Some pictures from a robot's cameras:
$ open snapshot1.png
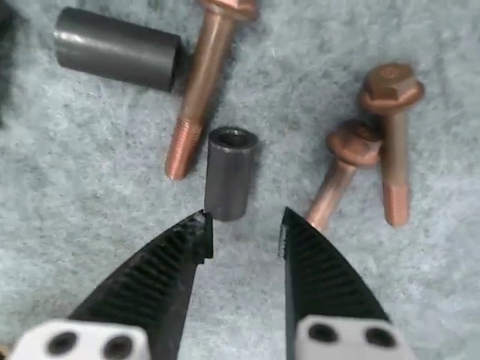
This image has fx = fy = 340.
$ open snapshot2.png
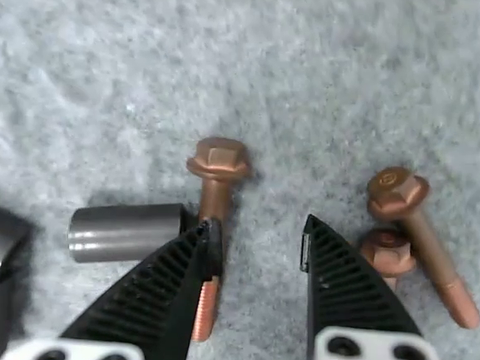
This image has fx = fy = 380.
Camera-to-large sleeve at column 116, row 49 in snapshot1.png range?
101 mm.
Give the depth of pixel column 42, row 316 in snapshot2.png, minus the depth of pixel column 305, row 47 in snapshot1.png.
22 mm.
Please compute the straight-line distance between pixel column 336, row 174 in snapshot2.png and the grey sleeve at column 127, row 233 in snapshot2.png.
74 mm.
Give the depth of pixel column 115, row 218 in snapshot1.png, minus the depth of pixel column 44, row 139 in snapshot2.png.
38 mm.
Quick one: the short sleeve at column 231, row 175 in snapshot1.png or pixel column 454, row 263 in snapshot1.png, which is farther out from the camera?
Pixel column 454, row 263 in snapshot1.png.
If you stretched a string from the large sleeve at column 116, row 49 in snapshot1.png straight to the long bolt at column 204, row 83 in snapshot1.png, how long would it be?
28 mm.
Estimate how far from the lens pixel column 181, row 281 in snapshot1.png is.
101 mm.
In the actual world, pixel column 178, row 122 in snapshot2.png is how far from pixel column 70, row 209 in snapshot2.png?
48 mm.
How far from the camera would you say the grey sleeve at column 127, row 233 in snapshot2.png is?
126 mm.
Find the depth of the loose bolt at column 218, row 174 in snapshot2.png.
124 mm.
